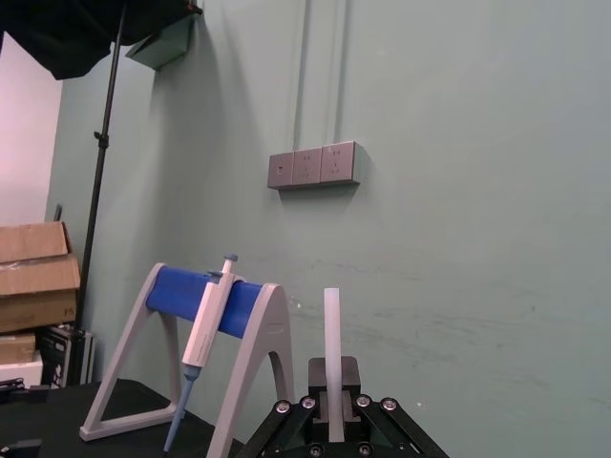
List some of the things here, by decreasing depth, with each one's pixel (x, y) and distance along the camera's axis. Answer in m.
1. cardboard box: [40, 279]; 1.605 m
2. cardboard box: [18, 348]; 1.497 m
3. white box: [31, 372]; 1.473 m
4. black fabric: [68, 38]; 1.104 m
5. pink wall socket: [281, 165]; 0.957 m
6. pink wall socket: [306, 164]; 0.900 m
7. pink wall socket: [338, 160]; 0.837 m
8. black fabric: [57, 422]; 0.603 m
9. white pipette: [209, 314]; 0.468 m

